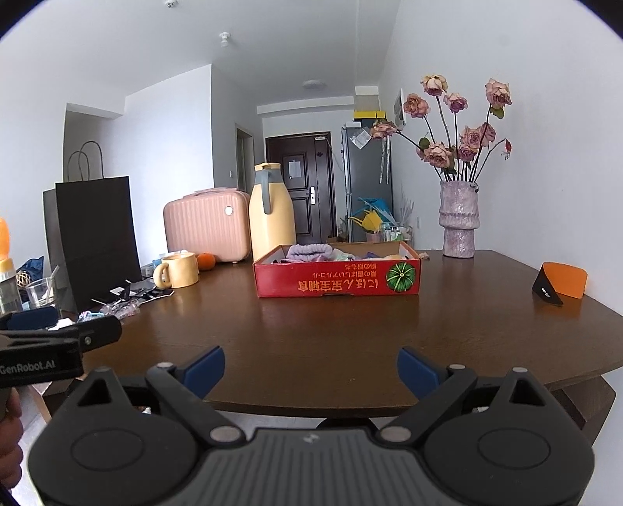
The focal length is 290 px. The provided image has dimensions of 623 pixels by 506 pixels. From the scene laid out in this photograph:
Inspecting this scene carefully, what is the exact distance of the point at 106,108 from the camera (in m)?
2.44

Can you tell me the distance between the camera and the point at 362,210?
321.2 centimetres

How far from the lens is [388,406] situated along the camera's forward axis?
254 mm

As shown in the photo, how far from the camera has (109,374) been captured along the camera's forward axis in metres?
0.08

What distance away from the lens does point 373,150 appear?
3.15m

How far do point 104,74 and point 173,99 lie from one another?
3.281 ft

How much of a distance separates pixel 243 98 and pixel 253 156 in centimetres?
99.2

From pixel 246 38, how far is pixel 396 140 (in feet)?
6.30

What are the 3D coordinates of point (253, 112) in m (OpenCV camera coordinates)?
(-1.001, -2.815, 4.241)

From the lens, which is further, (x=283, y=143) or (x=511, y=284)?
(x=283, y=143)

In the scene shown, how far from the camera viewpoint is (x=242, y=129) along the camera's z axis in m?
3.79

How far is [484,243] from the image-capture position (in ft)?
3.36

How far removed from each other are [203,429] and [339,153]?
524.3 cm

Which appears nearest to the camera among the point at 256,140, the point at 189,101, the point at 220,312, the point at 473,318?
the point at 473,318

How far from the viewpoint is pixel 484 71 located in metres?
0.73

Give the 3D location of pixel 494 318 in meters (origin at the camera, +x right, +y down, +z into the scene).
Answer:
(0.297, 0.064, 0.404)

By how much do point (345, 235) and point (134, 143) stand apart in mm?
3289

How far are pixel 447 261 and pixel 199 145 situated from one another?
3.02m

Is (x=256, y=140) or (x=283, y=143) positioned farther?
(x=283, y=143)

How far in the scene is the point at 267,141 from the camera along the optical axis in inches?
192.94

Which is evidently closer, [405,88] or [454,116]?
[454,116]

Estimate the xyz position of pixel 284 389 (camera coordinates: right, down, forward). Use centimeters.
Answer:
(-3.0, 11.8, 29.5)

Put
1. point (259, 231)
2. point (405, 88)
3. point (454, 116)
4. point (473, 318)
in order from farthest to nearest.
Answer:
point (405, 88)
point (454, 116)
point (259, 231)
point (473, 318)
